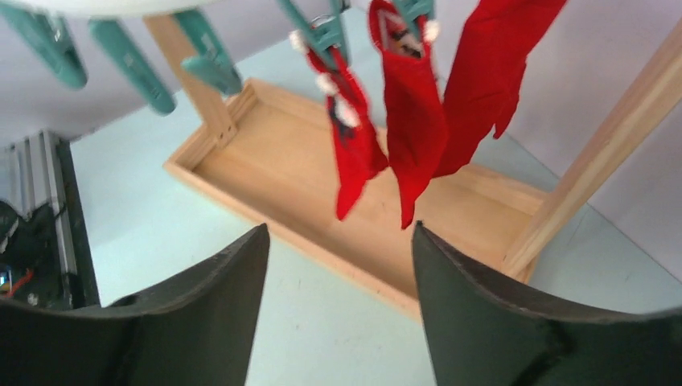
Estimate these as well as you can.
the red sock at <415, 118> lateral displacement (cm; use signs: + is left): -5.2
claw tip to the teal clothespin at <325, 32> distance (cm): 11.4
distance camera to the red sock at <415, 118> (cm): 24.3
